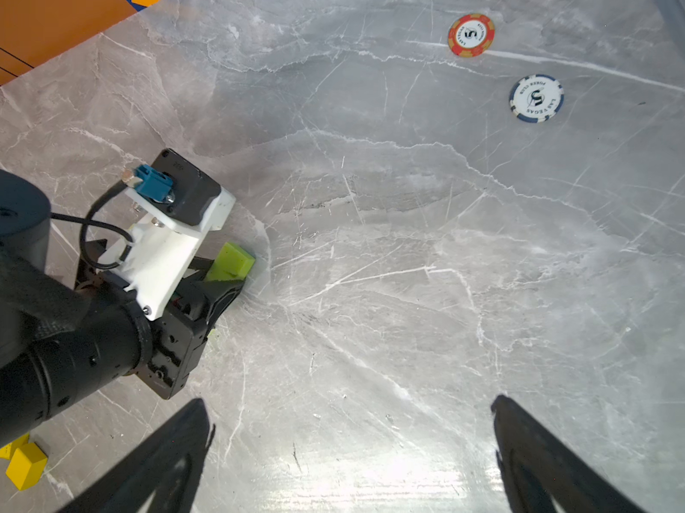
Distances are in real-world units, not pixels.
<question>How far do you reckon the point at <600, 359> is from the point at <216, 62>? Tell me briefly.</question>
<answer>Somewhere around 47.1 centimeters.</answer>
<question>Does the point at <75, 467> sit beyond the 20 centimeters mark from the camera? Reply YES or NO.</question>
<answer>YES.</answer>
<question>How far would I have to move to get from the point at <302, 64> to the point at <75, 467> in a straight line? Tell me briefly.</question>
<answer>approx 48.2 centimeters</answer>
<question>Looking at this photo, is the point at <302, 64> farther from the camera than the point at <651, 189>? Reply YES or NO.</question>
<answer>YES.</answer>
